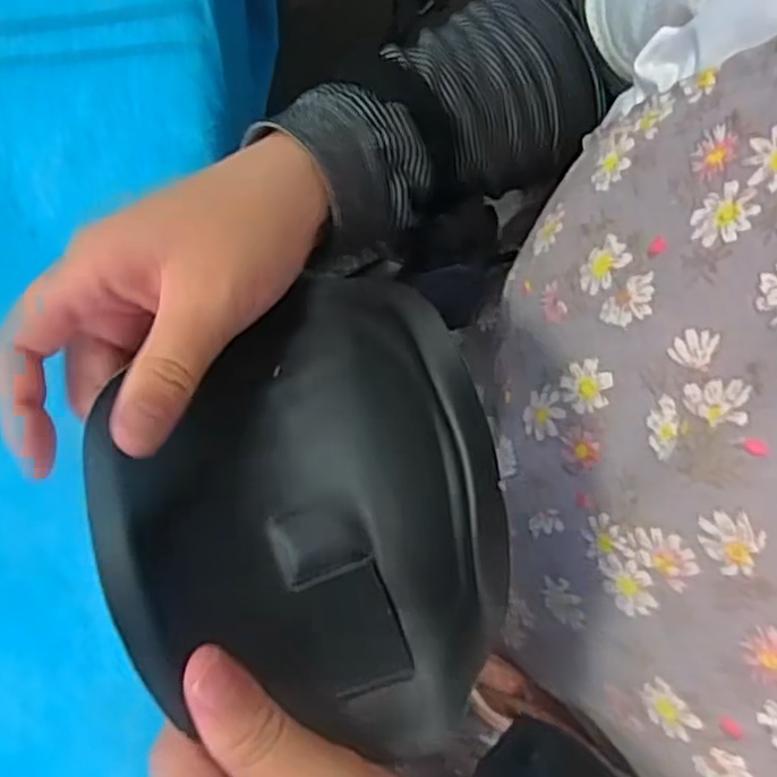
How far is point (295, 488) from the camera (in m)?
0.20
